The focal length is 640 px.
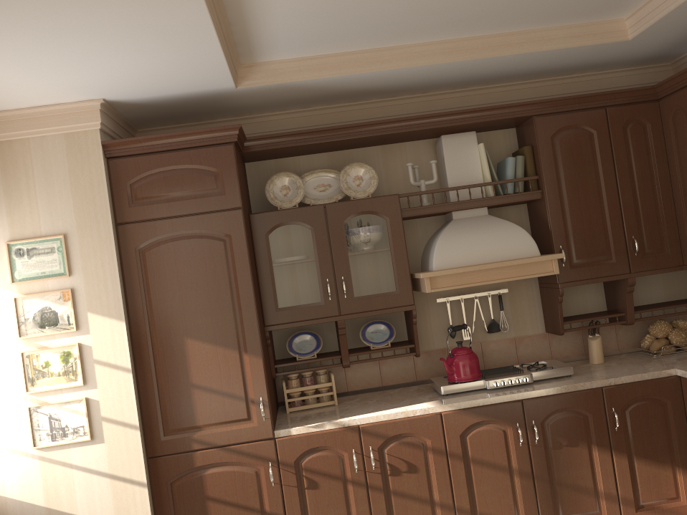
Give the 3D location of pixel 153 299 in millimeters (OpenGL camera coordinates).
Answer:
(-901, -201, -3014)

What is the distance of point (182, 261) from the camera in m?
3.03

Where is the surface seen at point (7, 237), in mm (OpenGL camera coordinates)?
(-1561, 93, -2940)

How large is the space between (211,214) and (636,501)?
2.50 metres

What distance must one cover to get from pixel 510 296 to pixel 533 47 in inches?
54.8

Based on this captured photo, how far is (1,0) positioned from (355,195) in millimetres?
1962

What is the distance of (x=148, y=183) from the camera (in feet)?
9.93

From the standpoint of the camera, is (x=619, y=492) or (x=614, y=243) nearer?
(x=619, y=492)

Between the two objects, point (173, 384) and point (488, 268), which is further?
point (488, 268)

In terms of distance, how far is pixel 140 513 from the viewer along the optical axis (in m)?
2.95

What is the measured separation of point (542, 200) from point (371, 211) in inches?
37.6

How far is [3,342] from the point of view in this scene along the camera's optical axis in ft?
9.60

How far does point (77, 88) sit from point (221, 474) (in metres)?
1.88

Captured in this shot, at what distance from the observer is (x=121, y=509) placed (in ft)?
9.65

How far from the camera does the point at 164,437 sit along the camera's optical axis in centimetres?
300

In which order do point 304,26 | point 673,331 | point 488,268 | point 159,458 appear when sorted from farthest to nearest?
point 673,331 > point 488,268 > point 159,458 > point 304,26

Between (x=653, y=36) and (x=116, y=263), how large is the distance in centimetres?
287

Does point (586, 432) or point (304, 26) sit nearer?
point (304, 26)

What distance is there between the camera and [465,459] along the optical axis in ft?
10.1

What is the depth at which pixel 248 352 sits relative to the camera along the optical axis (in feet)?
9.95

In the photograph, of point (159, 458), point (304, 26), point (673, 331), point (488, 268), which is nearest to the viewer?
point (304, 26)

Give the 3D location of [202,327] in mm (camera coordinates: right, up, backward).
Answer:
(-672, -335, -3025)

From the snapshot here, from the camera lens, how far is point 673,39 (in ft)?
10.9
